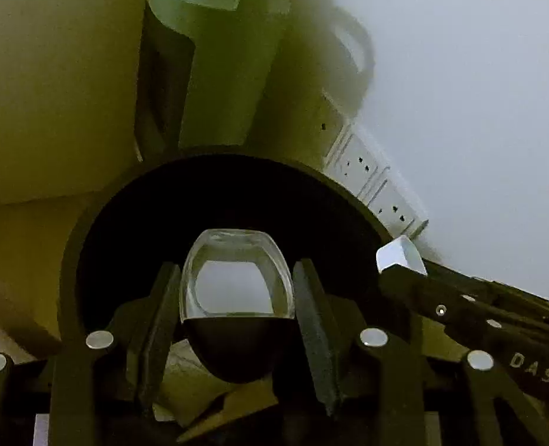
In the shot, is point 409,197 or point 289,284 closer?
point 289,284

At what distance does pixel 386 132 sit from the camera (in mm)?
456

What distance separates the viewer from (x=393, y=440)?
0.054m

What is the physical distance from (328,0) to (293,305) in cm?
52.7

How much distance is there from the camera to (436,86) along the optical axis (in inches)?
14.81

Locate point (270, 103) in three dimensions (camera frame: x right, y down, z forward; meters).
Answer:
(-0.006, -0.230, 0.679)

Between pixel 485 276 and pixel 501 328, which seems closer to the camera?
pixel 501 328

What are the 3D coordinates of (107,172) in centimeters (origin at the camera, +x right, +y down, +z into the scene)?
(-37.7, -10.9, 75.9)

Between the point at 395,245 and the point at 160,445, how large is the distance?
171mm

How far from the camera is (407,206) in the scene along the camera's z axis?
43.7cm

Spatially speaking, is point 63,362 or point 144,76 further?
point 144,76

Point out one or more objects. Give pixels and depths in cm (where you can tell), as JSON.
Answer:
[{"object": "white cabinet", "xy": [57, 37], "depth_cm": 45.0}, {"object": "clear plastic cup", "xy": [237, 283]}, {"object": "open black trash bin", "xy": [105, 236], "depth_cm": 24.9}, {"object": "green cylindrical appliance", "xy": [203, 48], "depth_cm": 38.7}]

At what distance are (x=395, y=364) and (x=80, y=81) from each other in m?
0.655

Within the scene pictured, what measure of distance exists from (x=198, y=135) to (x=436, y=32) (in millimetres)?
359

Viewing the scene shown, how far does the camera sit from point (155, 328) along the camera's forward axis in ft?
0.284

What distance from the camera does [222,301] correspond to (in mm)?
116

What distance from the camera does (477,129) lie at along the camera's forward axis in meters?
0.344

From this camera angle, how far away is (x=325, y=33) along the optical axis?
51.1 cm
